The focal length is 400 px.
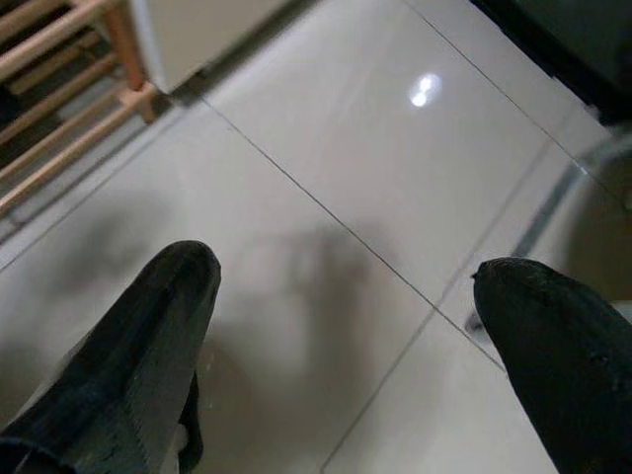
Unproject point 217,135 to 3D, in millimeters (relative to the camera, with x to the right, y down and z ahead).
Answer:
(-169, -166, 685)

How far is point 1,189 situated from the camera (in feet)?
1.87

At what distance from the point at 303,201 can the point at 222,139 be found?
0.574ft

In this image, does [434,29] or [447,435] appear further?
[434,29]

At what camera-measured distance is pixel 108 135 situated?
2.090ft

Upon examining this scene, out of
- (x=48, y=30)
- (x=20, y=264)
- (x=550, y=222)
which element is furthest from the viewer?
(x=550, y=222)

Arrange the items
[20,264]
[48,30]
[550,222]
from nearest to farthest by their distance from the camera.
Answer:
1. [48,30]
2. [20,264]
3. [550,222]

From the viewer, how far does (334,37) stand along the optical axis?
0.80m

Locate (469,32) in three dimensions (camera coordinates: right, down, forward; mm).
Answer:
(330, -433, 860)

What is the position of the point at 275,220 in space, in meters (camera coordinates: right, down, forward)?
(-0.070, -0.020, 0.679)

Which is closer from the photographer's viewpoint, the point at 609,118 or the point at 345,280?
the point at 345,280

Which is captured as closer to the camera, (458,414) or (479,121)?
(458,414)

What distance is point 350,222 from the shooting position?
2.314 feet

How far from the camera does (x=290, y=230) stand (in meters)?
0.68

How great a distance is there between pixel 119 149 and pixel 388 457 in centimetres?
64.9

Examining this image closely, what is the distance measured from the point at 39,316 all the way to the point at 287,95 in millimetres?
534

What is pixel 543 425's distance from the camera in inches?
3.18

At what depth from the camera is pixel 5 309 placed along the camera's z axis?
22.32 inches

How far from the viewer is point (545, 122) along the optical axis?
849mm

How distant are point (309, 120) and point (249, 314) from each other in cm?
36.1

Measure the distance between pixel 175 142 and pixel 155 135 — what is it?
0.03 m

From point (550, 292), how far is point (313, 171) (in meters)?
0.65

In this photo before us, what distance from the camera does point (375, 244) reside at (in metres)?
0.71
